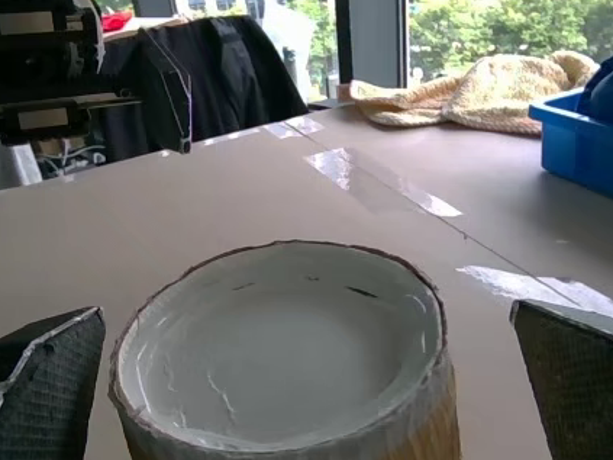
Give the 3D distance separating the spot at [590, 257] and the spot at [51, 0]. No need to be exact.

35 centimetres

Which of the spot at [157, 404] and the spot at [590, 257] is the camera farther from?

the spot at [590, 257]

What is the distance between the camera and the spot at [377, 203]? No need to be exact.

49 centimetres

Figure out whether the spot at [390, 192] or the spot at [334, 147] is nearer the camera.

the spot at [390, 192]

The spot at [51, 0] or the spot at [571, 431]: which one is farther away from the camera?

the spot at [51, 0]

